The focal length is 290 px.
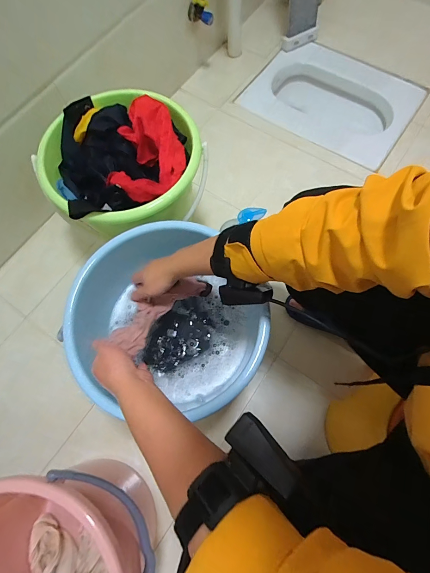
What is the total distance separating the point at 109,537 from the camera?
376 millimetres

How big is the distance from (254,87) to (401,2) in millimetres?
615

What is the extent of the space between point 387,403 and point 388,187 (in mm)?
503

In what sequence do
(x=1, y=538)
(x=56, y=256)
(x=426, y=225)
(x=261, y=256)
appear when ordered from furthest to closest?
(x=56, y=256)
(x=1, y=538)
(x=261, y=256)
(x=426, y=225)

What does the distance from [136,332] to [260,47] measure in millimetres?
1132

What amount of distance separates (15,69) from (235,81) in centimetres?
69.0

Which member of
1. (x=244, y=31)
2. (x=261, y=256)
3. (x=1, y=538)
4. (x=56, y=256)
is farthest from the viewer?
(x=244, y=31)

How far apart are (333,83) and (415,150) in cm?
39.8

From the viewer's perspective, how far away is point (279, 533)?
0.724 ft

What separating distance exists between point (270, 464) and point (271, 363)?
1.597ft

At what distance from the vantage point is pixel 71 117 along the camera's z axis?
1.989 ft

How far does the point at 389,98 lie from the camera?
99.4 centimetres

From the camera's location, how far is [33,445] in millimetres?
677

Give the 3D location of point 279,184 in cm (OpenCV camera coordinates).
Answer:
(20.1, -31.5, 90.2)

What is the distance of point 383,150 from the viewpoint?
38.80 inches

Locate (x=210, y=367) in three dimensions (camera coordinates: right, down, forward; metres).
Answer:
(-0.009, 0.154, 0.554)

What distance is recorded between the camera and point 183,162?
59.3cm

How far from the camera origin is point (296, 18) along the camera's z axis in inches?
38.64

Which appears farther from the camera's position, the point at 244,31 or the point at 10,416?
the point at 244,31

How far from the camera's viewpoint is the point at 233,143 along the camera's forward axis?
949 mm

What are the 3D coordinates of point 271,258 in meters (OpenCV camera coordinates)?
(0.061, -0.031, 0.316)

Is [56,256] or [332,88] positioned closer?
[56,256]

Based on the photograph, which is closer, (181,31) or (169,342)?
(169,342)
